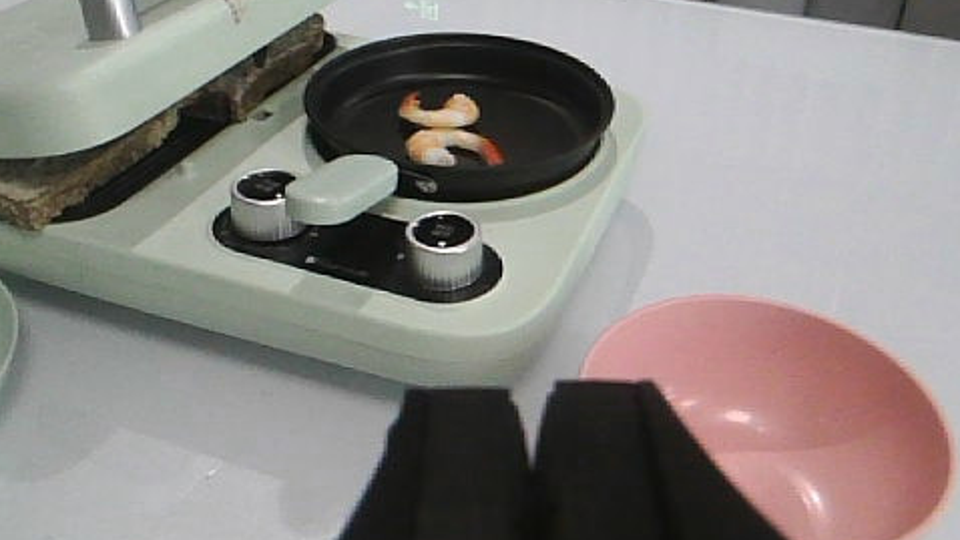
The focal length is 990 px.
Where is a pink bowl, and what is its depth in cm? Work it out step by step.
Pixel: (816, 422)
Endpoints: (658, 303), (932, 521)
Span in pixels = sqrt((932 - 658)^2 + (521 - 303)^2) = 350 px
Actual span: about 12.6 cm
Depth = focal length * actual span / span in pixels = 990 * 12.6 / 350 = 35.6 cm
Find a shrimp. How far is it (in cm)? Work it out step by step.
Pixel: (426, 143)
Endpoints: (406, 147), (499, 147)
Span in pixels = 499 - 406 = 93 px
Actual span: about 4.7 cm
Depth = focal length * actual span / span in pixels = 990 * 4.7 / 93 = 50.0 cm
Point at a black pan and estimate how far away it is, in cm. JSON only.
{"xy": [543, 101], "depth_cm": 56.5}
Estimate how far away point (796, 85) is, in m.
0.742
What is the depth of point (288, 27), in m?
0.522
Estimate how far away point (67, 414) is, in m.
0.418
